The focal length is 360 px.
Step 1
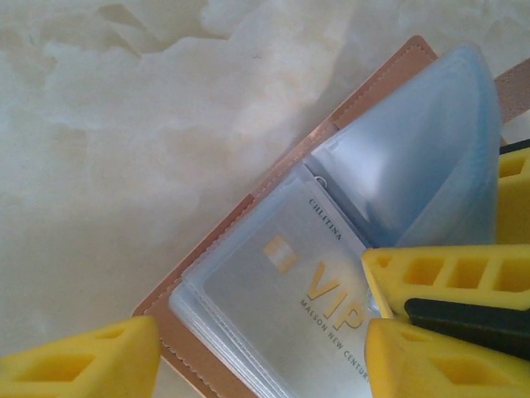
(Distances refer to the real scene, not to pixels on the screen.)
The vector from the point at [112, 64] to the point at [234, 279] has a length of 8.4 cm.
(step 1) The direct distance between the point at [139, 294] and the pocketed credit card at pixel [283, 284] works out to 4.7 cm.
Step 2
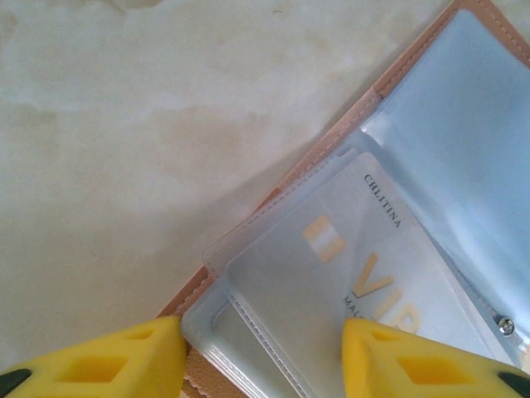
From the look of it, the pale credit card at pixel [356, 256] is 9.8 cm from the camera.
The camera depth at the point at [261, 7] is 10.7 cm.
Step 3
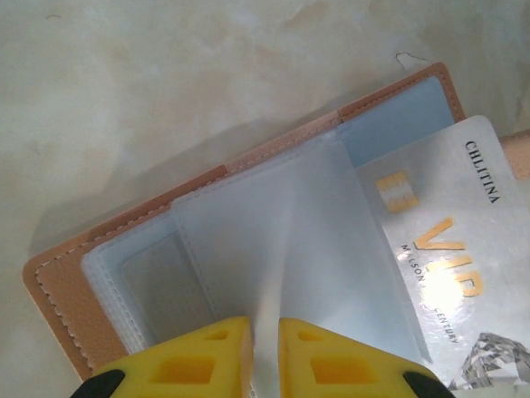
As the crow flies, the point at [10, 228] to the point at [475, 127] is 11.4 cm.
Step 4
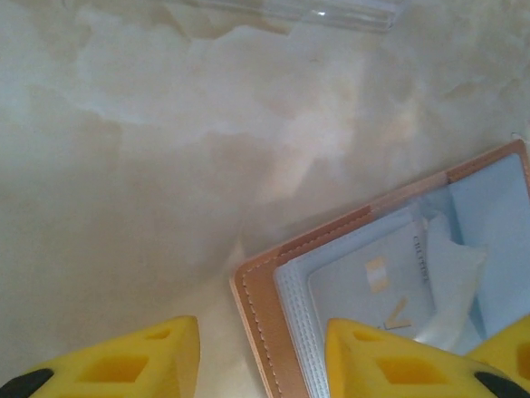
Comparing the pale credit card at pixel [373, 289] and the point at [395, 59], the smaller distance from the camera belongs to the pale credit card at pixel [373, 289].
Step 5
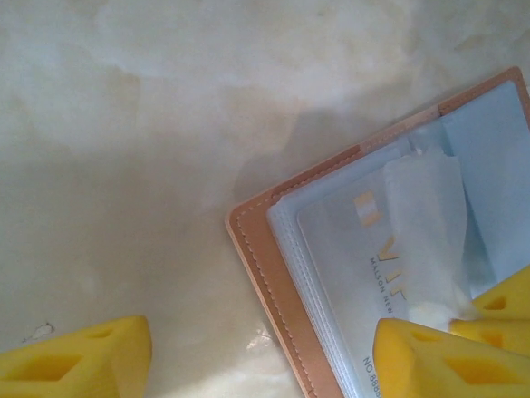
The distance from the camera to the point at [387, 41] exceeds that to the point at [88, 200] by 4.3 cm.
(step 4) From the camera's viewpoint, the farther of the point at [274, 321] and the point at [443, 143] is the point at [443, 143].
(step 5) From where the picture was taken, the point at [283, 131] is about 12.4 cm away.
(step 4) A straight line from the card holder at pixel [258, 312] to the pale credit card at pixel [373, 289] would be 4.2 cm long.
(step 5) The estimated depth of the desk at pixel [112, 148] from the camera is 10.2 cm.
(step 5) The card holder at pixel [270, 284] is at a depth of 12.0 cm.
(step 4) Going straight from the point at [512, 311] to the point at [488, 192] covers 5.4 cm.
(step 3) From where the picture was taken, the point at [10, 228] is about 8.3 cm away.
